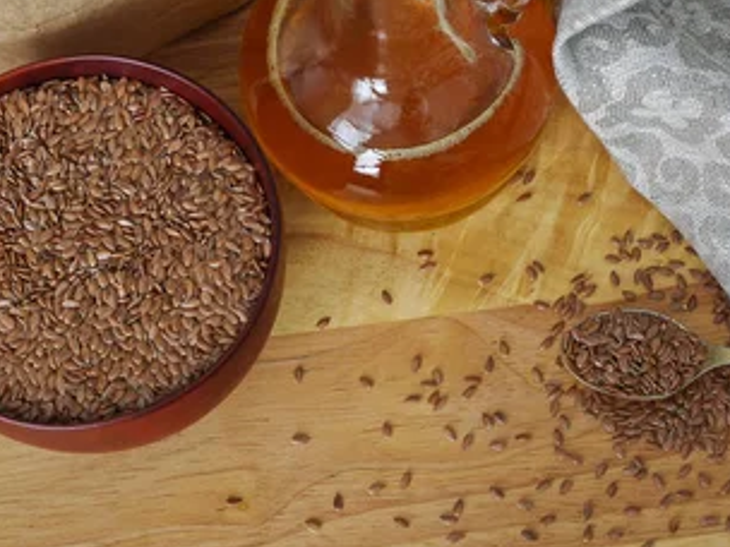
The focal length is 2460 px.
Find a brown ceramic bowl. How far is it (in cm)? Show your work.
Location: (166, 406)
Edges: (32, 65), (152, 440)
Size in pixels = √((152 − 32)² + (440 − 65)²) = 394 px
Physical size ≈ 10.5 cm
Distance from the camera = focal length × physical size ÷ size in pixels = 2460 × 10.5 ÷ 394 = 65.6 cm
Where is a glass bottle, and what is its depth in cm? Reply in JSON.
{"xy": [399, 25], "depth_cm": 66.7}
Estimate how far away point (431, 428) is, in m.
0.701
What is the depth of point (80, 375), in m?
0.658
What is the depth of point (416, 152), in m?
0.683
